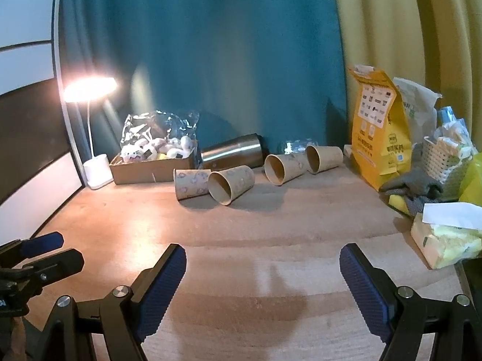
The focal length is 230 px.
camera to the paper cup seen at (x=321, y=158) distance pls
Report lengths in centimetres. roughly 50.6 cm
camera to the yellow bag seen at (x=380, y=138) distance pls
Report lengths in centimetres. roughly 40.0 cm
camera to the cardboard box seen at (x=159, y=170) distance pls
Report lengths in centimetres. roughly 53.7 cm
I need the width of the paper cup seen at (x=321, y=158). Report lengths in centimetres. roughly 5.8 cm
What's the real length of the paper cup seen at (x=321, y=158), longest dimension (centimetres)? roughly 9.2 cm
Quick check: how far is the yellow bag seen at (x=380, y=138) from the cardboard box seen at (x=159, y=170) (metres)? roughly 0.522 m
